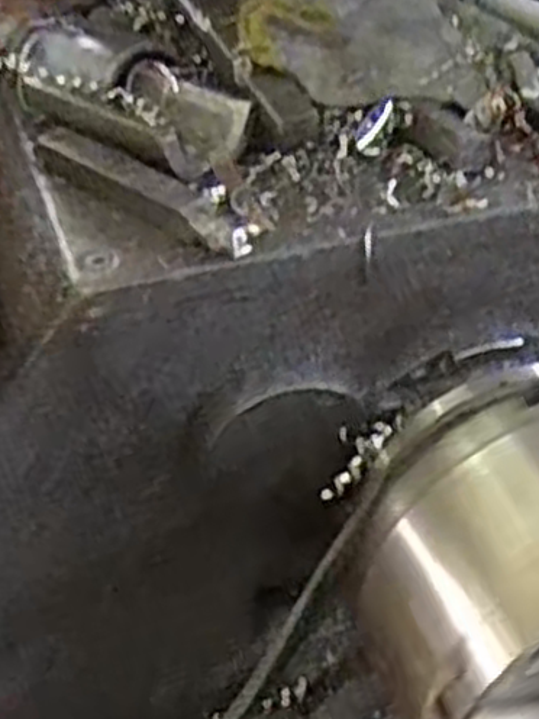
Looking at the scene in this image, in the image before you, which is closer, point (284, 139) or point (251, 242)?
point (251, 242)

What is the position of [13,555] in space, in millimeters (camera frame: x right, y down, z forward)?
(-133, 103, 580)

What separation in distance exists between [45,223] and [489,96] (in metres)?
0.236

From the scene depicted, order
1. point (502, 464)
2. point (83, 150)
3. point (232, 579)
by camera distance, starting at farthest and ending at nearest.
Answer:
1. point (232, 579)
2. point (83, 150)
3. point (502, 464)

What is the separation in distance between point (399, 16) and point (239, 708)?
1.287 feet

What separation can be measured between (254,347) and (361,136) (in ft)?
0.421

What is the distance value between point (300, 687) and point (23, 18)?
0.434 metres

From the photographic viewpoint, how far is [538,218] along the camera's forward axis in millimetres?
547

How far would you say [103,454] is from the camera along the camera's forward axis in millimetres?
546

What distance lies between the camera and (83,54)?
0.612 m

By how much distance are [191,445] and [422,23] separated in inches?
10.42

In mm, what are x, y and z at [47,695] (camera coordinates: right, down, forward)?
(-128, 194, 641)

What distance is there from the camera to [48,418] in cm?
52.5

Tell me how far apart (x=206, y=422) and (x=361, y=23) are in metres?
0.233

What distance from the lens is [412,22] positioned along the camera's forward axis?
596 millimetres

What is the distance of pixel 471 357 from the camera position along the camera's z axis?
575 mm

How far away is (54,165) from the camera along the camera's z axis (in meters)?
0.545

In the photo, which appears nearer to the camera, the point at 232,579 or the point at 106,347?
the point at 106,347

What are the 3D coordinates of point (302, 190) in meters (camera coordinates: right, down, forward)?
(0.017, -0.084, 0.542)

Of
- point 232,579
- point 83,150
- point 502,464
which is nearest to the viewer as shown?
point 502,464

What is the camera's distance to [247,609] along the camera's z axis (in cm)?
64.2

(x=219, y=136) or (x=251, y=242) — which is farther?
(x=219, y=136)

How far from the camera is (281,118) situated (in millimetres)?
557
